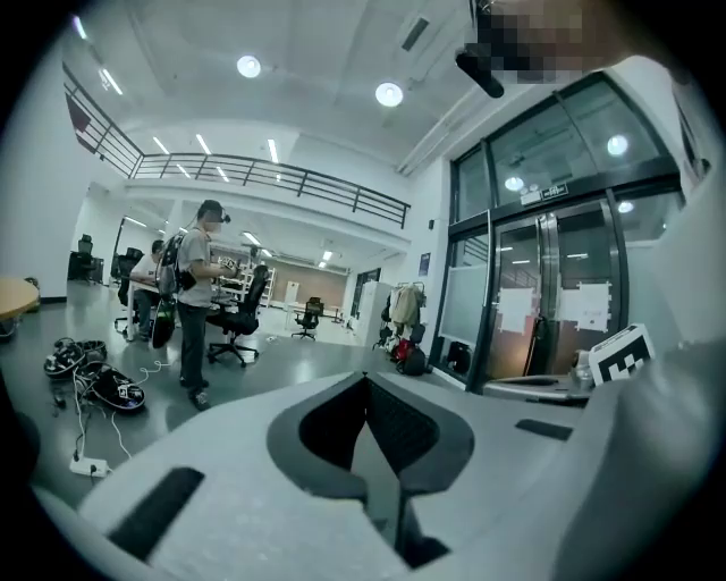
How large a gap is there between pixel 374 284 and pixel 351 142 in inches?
152.15

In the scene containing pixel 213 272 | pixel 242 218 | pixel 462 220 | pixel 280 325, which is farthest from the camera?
pixel 280 325

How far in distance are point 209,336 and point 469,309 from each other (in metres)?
4.17

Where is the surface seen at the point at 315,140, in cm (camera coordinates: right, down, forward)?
(-121.5, -396.0, 355.7)

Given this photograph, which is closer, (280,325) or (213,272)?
(213,272)

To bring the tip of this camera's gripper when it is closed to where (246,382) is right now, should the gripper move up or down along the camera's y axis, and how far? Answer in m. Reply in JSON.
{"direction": "down", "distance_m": 0.890}

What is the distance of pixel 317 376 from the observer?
77.91 inches

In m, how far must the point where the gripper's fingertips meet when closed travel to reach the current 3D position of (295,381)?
2.03

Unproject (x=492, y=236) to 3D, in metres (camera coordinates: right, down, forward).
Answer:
(1.974, -0.805, 2.141)

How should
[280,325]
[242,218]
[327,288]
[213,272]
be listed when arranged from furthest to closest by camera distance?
[327,288]
[280,325]
[242,218]
[213,272]

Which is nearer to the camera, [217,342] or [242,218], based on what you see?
[217,342]

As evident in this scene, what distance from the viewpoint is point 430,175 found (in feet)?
11.41

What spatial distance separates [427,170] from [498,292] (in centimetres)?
343.6

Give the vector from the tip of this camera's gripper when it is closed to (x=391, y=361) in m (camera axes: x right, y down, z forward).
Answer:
(0.565, 1.321, 2.985)

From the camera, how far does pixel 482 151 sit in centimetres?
235.2

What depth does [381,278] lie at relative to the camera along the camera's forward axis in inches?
208.42

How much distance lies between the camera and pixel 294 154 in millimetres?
3432

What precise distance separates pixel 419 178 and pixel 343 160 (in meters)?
2.04

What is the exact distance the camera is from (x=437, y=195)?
315.0 cm

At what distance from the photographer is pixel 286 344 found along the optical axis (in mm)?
2864

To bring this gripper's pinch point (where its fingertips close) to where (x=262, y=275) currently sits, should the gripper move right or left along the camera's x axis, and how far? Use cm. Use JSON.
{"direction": "left", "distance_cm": 120.6}

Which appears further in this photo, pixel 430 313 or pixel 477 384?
pixel 430 313

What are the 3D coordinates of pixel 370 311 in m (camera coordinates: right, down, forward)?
(0.212, 0.553, 4.305)

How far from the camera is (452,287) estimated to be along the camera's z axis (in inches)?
114.08

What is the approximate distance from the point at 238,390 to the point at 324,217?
330.3 centimetres

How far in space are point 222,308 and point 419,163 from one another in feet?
16.66

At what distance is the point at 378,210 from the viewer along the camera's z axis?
4.03 m
